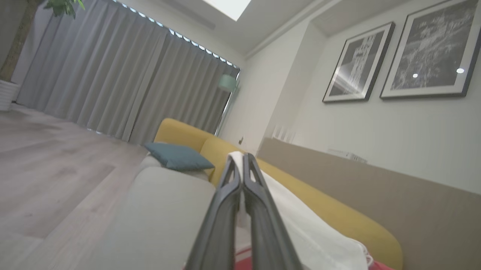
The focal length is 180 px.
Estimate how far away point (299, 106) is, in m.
1.943
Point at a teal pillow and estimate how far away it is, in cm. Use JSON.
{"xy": [177, 156], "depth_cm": 149.7}
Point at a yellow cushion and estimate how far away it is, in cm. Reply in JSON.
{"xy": [353, 224], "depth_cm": 56.6}
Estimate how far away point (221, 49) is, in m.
3.422
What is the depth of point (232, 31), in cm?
296.8
